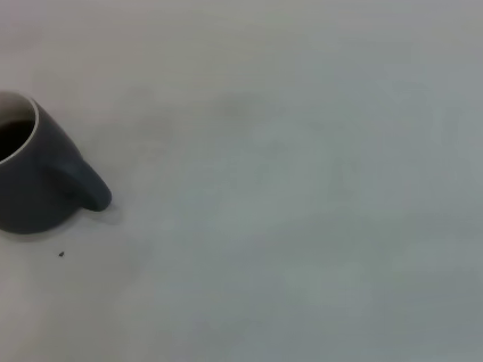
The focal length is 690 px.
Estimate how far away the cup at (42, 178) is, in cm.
57.1
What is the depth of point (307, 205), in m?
0.570
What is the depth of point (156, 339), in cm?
51.9
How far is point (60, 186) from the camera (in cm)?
54.7
